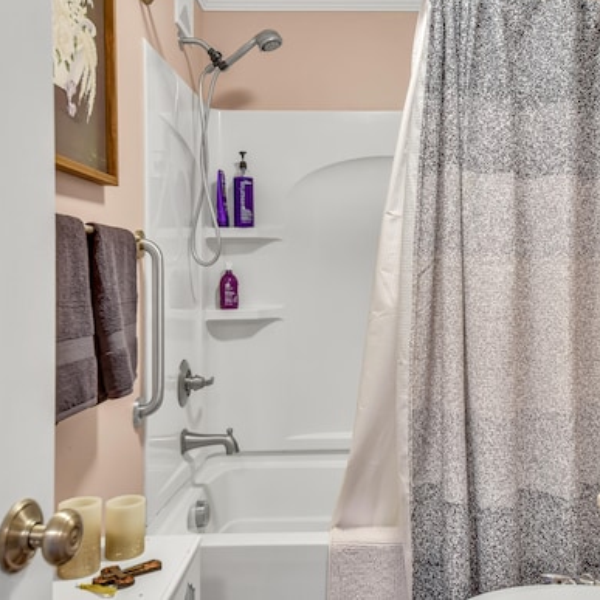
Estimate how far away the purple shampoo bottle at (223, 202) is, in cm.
282.8
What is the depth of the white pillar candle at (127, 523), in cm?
130.7
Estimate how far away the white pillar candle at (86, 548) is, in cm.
121.5
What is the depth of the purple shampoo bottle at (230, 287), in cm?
285.2
